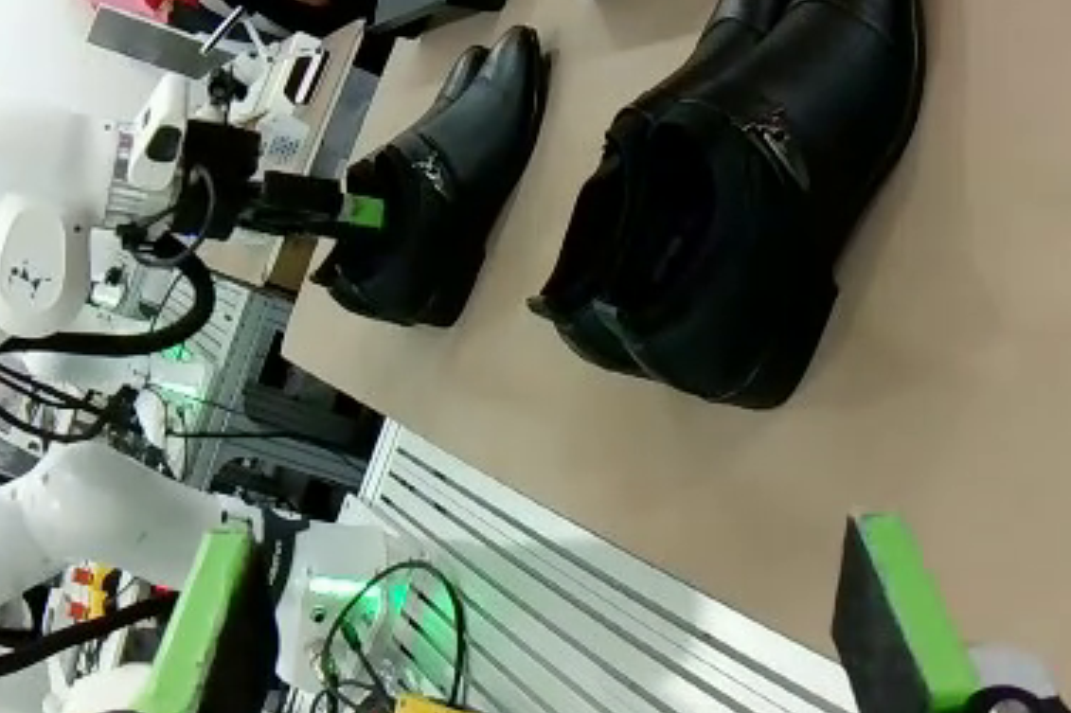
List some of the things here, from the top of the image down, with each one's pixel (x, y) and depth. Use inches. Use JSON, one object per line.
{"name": "laptop", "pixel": [160, 46], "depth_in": 93.7}
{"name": "black leather shoe", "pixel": [444, 183], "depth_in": 32.3}

